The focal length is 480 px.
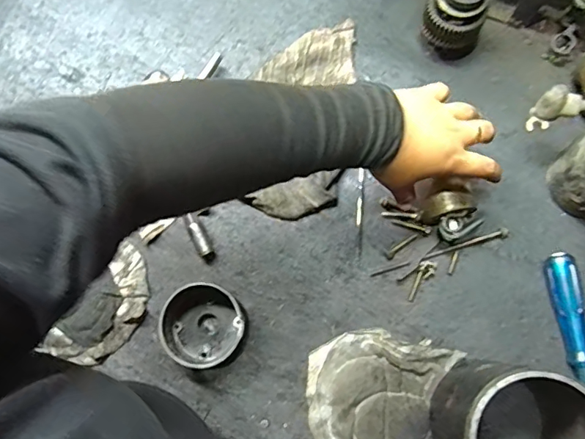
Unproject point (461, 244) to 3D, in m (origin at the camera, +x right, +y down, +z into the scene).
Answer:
(0.175, 0.026, 0.502)

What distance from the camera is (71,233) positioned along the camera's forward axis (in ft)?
0.659

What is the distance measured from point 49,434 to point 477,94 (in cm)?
51.9

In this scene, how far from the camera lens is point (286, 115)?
304mm

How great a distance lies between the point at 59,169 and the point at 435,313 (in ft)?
1.299

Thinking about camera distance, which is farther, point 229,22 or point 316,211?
point 229,22

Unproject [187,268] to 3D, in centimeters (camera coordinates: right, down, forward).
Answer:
(-11.5, 5.3, 51.4)

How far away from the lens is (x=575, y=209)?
0.496 metres

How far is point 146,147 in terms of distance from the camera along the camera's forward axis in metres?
0.236

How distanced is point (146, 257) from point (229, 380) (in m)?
0.159

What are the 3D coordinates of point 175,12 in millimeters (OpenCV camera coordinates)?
(-145, -257, 589)

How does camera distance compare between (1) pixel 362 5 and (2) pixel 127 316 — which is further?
(1) pixel 362 5

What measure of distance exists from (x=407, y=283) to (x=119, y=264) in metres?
0.304

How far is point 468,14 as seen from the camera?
1.624 ft

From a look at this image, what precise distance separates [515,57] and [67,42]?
535 millimetres

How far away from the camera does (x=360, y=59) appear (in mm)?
562

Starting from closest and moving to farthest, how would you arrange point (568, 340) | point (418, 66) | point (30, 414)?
point (30, 414), point (568, 340), point (418, 66)

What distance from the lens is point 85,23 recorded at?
1.938ft

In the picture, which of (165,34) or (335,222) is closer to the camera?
(335,222)

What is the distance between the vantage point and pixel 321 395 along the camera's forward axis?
468 mm

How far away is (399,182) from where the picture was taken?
0.412 m

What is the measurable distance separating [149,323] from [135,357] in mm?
38

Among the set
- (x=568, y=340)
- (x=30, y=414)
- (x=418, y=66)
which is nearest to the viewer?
(x=30, y=414)
